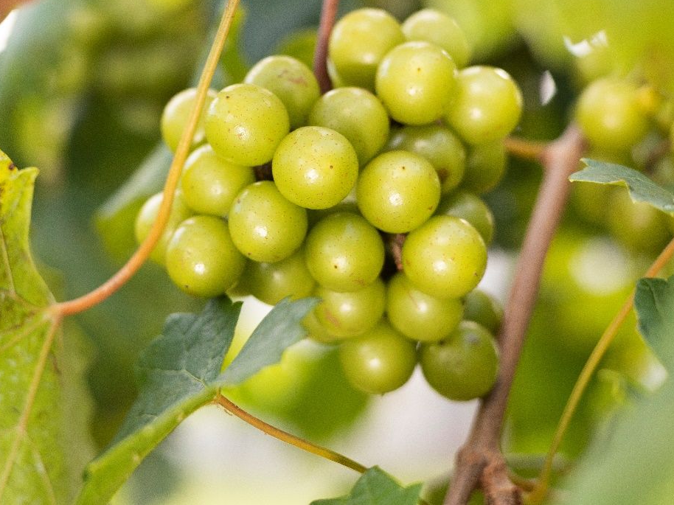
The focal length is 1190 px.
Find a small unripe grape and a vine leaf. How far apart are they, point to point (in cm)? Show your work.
Small unripe grape: at (354, 119), depth ≈ 24.5 cm
Vine leaf: at (189, 380), depth ≈ 24.2 cm
Difference in the image plane ≈ 6.3 cm
Depth difference = 24.5 − 24.2 = 0.3 cm
Distance = √(difference in the image plane² + depth difference²) = √(6.3² + 0.3²) = 6.3 cm
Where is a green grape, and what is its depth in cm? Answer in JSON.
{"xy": [397, 191], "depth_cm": 23.7}
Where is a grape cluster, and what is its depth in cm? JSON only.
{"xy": [355, 197], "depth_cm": 25.4}
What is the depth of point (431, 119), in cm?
24.9
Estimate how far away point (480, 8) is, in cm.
16.9
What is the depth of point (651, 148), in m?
0.30
